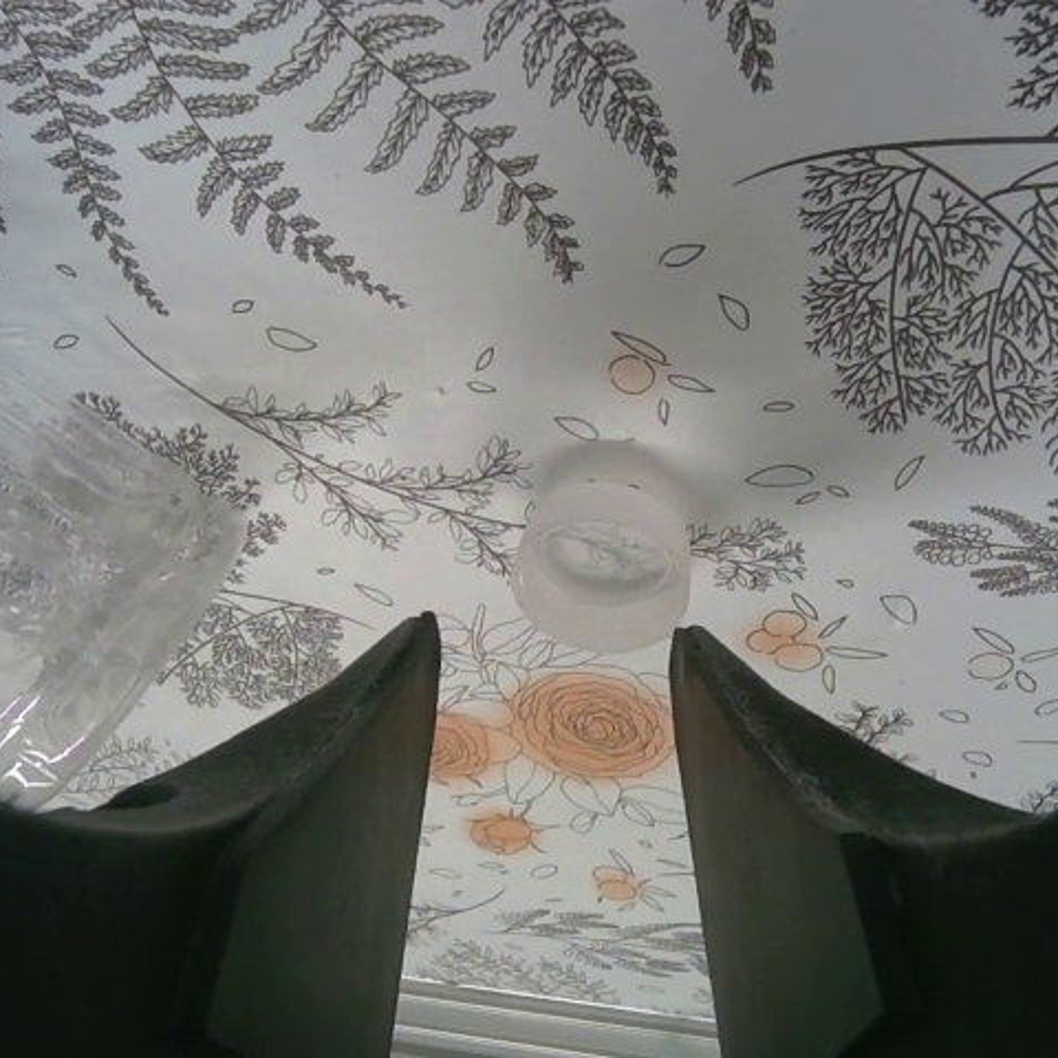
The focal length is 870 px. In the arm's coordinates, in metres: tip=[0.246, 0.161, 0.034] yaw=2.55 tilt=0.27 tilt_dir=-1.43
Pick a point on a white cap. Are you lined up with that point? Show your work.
White cap: at (602, 547)
Spot straight below the gripper: (575, 550)
Gap right in the picture ≈ 0.005 m
Gap up in the picture ≈ 0.001 m
Picture right, in the arm's axes = (cos(yaw), sin(yaw)) = (cos(2.55), sin(2.55)) = (-0.830, 0.558)
Picture up, in the arm's axes = (-sin(yaw), cos(yaw)) = (-0.558, -0.830)
Move = gap right × picture right + gap up × picture up = 0.005 × (-0.830, 0.558) + 0.001 × (-0.558, -0.830) = (-0.005, 0.002) m
New position = tip + move = (0.246, 0.161) + (-0.005, 0.002) = (0.241, 0.163) m
Distance to move = √((-0.005)² + 0.002²) = 0.005 m
Lined up (within 0.02 m)? 0.005 < 0.02, so yes
